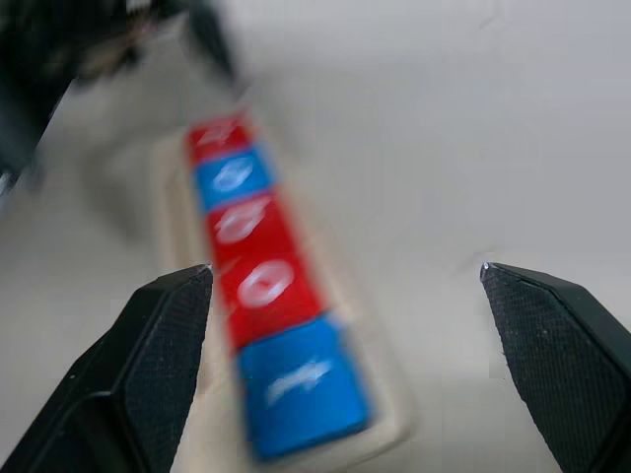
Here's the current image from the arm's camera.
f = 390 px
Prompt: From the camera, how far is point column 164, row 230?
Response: 17.0 cm

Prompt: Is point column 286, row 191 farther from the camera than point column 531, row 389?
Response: Yes

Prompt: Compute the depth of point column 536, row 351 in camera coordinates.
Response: 7.7 cm

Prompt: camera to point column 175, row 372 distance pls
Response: 7.3 cm

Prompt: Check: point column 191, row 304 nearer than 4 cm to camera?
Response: No

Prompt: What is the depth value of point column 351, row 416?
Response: 10.3 cm

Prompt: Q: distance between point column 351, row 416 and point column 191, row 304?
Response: 5.3 cm

